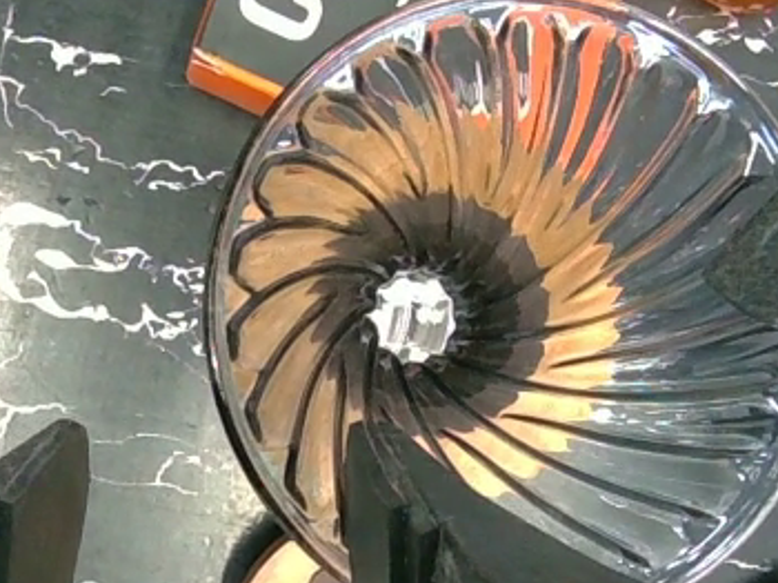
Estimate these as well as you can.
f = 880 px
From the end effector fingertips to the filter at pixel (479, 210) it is 3.5 in.
